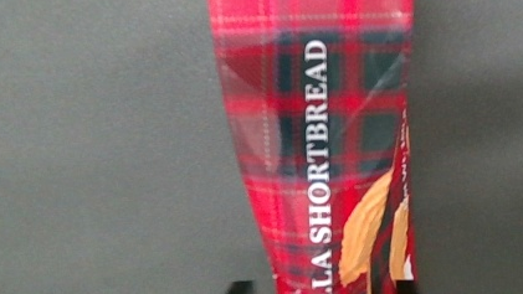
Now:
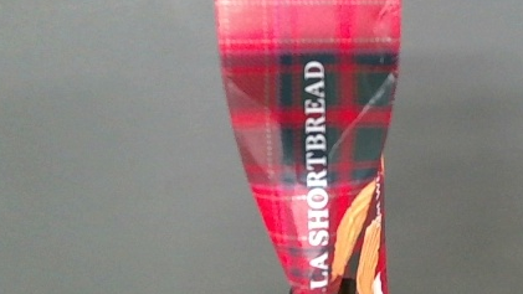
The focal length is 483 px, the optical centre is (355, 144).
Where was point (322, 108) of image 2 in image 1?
moved
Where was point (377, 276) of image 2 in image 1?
moved
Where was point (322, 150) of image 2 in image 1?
moved
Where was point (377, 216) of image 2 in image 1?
moved
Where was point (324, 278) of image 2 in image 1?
moved
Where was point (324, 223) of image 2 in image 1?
moved
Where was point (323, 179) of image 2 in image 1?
moved
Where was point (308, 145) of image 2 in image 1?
moved
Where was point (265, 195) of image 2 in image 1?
moved
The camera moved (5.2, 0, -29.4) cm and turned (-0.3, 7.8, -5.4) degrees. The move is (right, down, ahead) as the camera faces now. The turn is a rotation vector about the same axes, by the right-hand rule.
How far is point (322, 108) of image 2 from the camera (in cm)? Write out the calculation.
Same point in image 1: it moved, so can't triangulate
Depth ≈ 10.0 cm
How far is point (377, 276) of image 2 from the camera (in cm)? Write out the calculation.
Same point in image 1: it moved, so can't triangulate
Depth ≈ 17.1 cm
